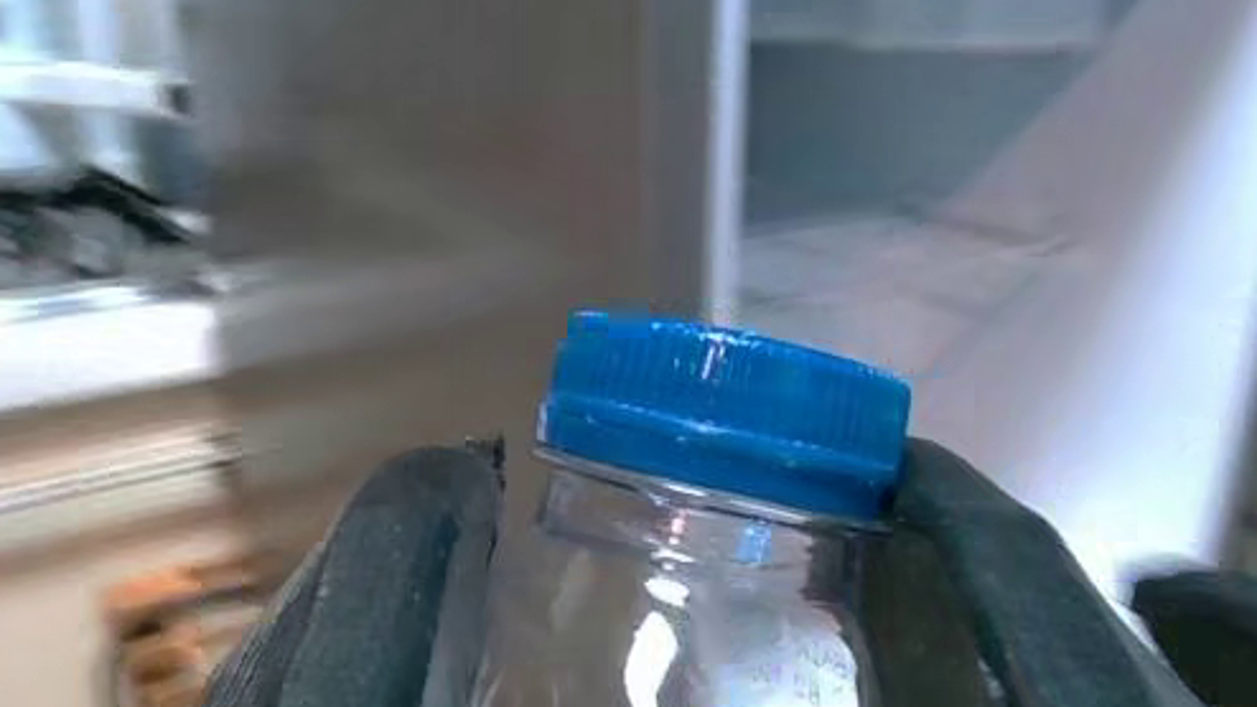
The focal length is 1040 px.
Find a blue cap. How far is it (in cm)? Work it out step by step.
Pixel: (721, 408)
Edge pixels: (553, 369), (902, 453)
Apparent size = √((902 - 553)² + (453 - 369)²) = 359 px
Physical size ≈ 3.0 cm
Distance from the camera = focal length × physical size / apparent size = 1040 × 3.0 / 359 = 8.7 cm
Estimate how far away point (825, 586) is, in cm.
8.9
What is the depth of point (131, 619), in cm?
69.0
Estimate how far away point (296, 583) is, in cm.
7.3
